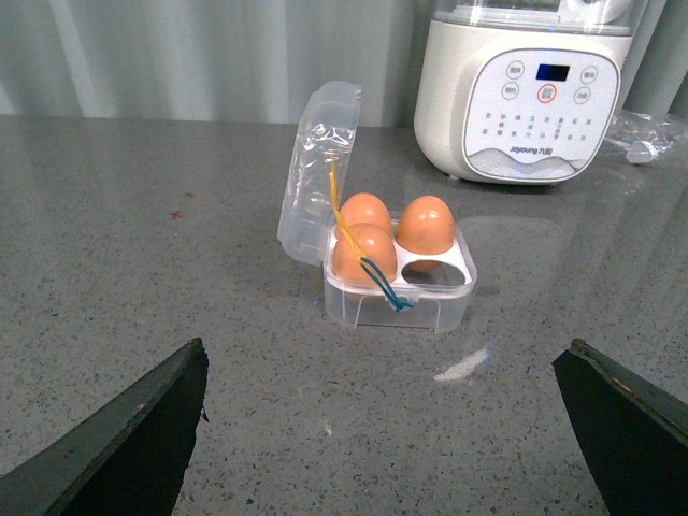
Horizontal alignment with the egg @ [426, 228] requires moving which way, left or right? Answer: right
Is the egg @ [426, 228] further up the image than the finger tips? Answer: yes
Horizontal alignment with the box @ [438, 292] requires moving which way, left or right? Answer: right
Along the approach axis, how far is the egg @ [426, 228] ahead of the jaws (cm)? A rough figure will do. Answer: about 19 cm
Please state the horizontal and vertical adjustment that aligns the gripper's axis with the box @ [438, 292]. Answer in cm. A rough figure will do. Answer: right 5 cm, then down 7 cm
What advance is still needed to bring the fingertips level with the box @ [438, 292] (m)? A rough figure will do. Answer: about 0.14 m
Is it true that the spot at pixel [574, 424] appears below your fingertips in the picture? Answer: yes
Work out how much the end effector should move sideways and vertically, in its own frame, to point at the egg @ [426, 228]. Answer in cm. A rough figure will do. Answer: right 5 cm, then down 6 cm
